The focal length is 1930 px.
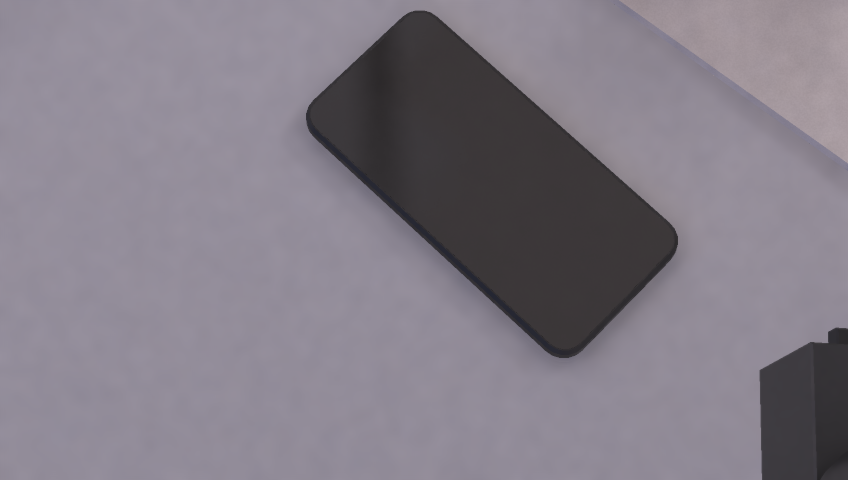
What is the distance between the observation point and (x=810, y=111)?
81.7 cm

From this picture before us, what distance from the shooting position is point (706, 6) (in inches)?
32.75

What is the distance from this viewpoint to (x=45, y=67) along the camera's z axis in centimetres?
82.7

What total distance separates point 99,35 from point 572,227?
0.220 meters

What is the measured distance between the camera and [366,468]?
774 mm

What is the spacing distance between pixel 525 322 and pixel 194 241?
0.465 feet

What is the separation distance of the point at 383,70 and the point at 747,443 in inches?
8.55

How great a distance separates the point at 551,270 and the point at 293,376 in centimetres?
11.4

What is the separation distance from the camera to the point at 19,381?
0.784 m

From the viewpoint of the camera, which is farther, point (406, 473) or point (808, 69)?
point (808, 69)

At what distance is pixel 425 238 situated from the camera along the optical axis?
800 millimetres

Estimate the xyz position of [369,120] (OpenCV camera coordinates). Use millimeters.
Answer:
(-23, -50, 812)

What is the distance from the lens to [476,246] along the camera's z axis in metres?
0.795

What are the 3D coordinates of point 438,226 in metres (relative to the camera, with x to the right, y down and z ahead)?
(0.006, -0.006, 0.797)

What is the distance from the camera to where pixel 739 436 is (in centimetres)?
77.9
